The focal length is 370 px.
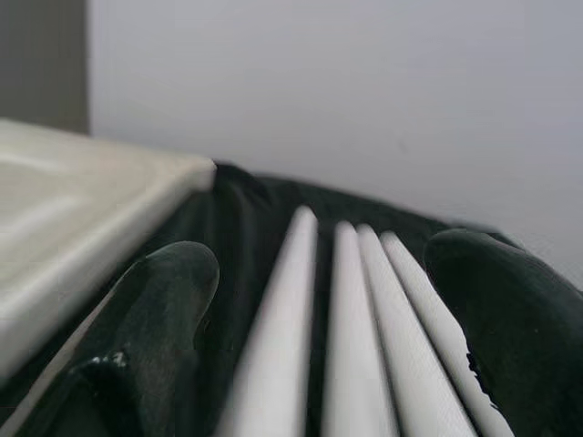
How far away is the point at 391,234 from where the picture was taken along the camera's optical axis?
0.43 m

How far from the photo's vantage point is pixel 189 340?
79 mm

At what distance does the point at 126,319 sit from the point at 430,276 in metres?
0.08

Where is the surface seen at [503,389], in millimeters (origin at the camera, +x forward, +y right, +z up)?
(72, 42, -35)

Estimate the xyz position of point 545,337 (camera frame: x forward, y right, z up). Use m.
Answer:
(0.062, 0.043, -0.021)

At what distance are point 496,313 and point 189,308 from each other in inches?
2.50

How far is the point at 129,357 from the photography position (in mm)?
57

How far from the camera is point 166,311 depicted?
0.07 m

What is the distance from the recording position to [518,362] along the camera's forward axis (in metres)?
0.07

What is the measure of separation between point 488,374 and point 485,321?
0.01 m

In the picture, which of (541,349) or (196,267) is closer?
(541,349)

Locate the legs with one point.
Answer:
(351, 301)

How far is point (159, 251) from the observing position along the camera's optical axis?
85 millimetres

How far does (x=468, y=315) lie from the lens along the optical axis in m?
0.08

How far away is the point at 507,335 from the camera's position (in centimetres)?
7.0
